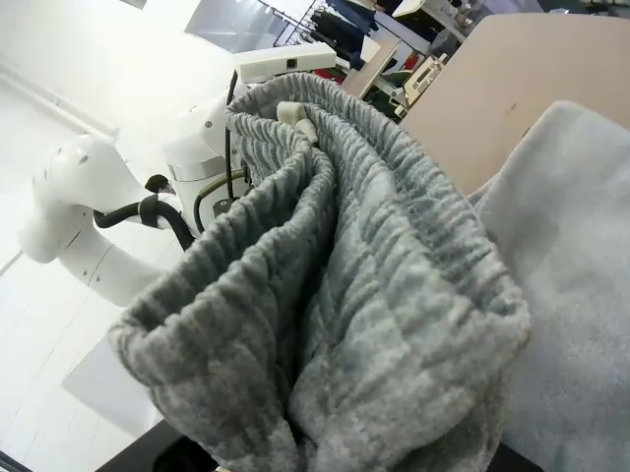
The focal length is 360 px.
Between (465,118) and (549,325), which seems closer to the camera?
(549,325)

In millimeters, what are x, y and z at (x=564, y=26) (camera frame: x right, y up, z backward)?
(300, 265, -293)

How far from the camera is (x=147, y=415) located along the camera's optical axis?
0.788m

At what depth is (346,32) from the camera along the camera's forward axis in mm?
3223

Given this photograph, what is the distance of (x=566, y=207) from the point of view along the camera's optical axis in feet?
0.721

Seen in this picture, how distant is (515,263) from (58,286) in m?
3.549

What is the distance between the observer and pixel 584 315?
0.560 feet

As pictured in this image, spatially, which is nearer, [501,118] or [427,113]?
[501,118]

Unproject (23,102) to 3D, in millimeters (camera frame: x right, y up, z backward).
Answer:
(-3593, 1752, -3031)

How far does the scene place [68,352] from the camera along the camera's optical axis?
7.841ft

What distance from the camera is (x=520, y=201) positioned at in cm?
27.1

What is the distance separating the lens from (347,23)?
319.7cm

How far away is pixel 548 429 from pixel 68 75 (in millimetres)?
4631

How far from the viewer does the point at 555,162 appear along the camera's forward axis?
0.816 ft

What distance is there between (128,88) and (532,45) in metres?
4.067

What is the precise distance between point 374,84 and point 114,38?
305.7 centimetres

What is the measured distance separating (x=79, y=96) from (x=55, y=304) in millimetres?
2367

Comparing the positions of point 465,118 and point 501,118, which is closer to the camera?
point 501,118

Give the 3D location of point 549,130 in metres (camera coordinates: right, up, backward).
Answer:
(0.216, 0.106, -0.268)

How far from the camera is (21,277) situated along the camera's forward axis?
2.451m

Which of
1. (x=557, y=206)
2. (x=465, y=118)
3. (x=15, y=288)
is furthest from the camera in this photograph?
(x=15, y=288)

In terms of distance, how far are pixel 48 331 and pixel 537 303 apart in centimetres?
332.9

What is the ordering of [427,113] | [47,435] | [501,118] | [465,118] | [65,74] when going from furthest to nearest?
[65,74] > [47,435] > [427,113] > [465,118] > [501,118]
